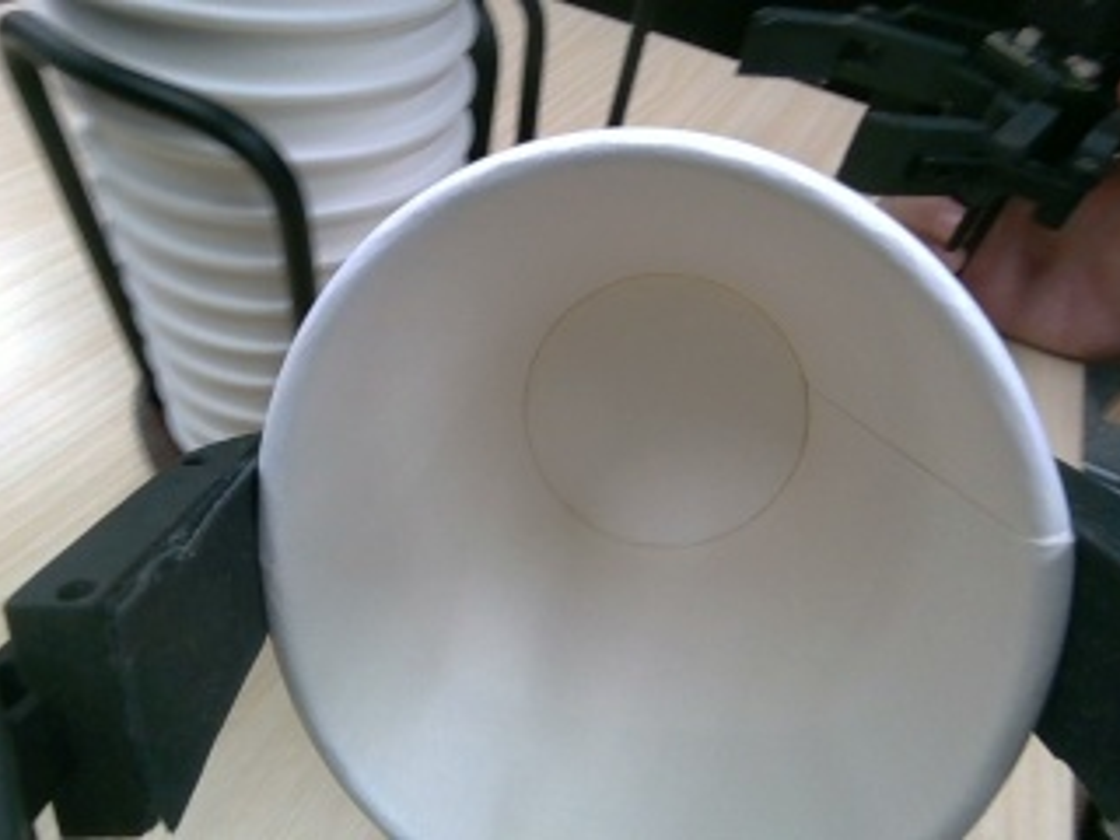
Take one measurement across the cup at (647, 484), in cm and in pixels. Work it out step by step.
Real size ~ 7.4 cm
Endpoints: (264, 484), (1058, 484)
Size in the image = 1058 - 264 = 794 px
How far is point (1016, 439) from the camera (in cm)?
6.4
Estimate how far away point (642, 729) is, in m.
0.094
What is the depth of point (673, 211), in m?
0.081
